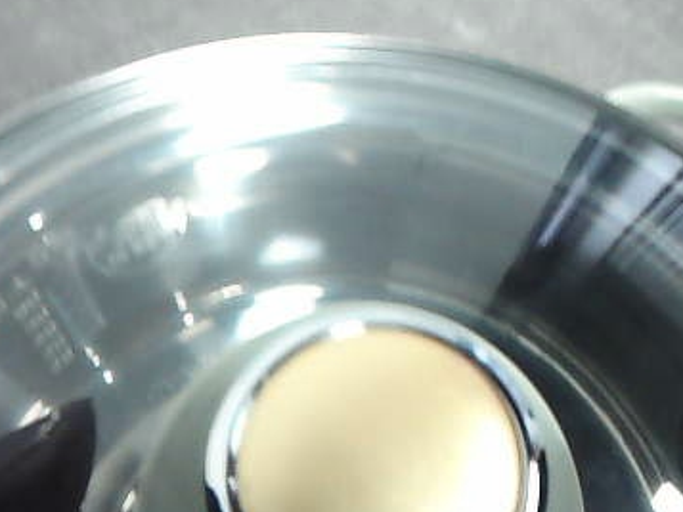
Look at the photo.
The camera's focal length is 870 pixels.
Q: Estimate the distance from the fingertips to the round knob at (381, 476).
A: 0.6 in.
